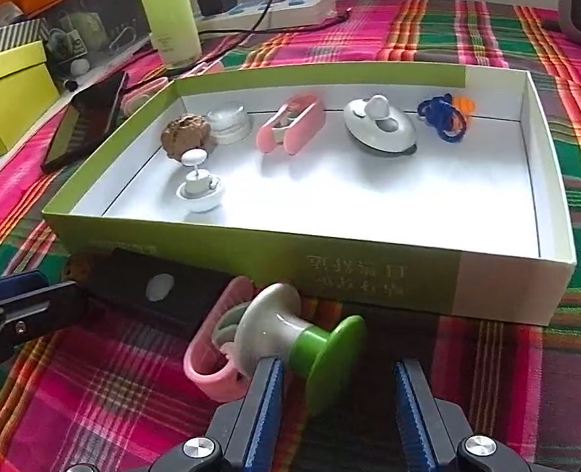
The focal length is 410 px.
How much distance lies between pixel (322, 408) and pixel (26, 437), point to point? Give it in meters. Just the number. 0.138
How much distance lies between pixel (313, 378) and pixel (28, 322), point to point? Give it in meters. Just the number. 0.114
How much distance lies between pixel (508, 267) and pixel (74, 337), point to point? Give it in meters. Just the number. 0.188
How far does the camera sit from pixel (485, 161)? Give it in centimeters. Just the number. 19.2
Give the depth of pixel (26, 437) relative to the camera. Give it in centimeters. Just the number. 14.0
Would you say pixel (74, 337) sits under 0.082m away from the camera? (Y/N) N
